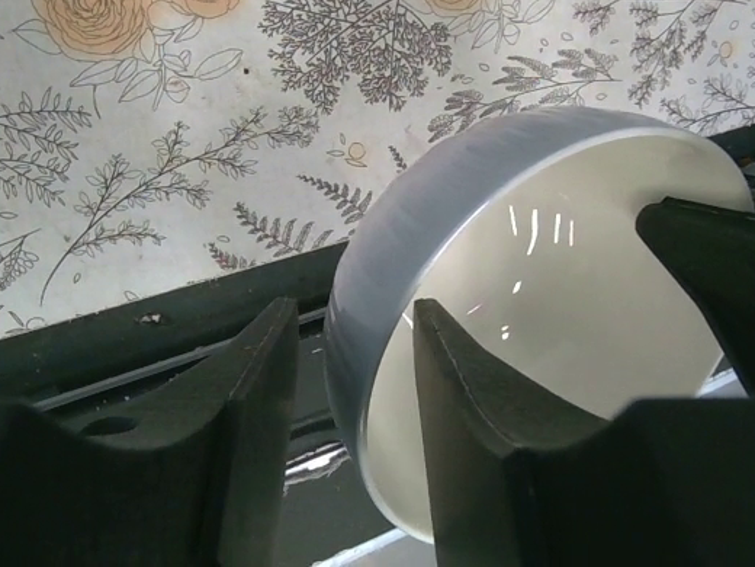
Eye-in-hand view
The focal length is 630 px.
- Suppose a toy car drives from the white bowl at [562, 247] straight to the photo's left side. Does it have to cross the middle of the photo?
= yes
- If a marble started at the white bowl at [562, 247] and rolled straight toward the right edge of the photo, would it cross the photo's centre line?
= no
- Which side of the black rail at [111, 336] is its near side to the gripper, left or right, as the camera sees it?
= right
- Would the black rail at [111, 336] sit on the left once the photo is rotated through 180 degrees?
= no
